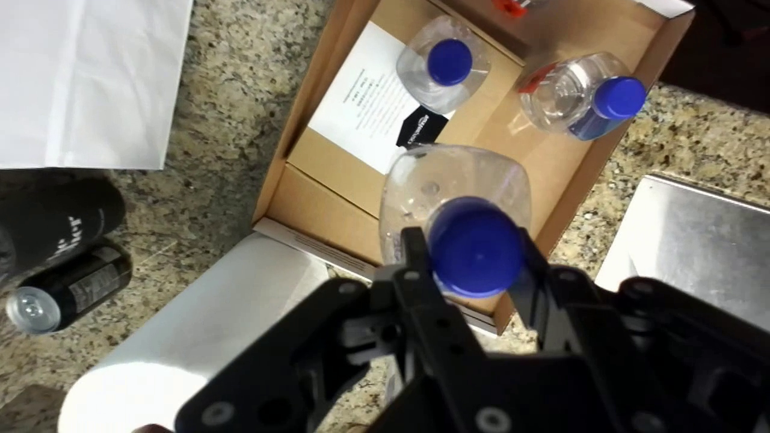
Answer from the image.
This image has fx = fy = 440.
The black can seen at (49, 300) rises 12.2 cm from the work surface.
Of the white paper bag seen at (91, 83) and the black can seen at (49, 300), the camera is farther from the black can.
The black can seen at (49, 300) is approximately 6.1 cm in width.
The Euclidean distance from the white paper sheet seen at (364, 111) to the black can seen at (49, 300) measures 38.4 cm.
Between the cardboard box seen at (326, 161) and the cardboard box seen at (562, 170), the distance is 27.5 cm.
